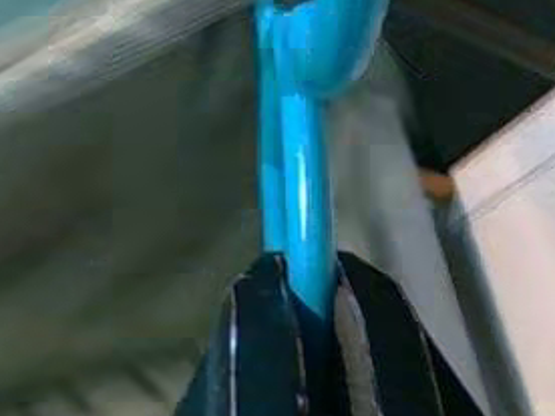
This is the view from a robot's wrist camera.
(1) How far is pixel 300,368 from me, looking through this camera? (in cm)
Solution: Approximately 8.1 cm
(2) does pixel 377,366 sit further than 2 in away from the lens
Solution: Yes
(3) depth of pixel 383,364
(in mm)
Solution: Approximately 81 mm
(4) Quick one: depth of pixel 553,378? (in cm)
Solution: Approximately 88.9 cm
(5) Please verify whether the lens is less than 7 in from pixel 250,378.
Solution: Yes
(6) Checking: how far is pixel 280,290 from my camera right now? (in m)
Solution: Approximately 0.092 m
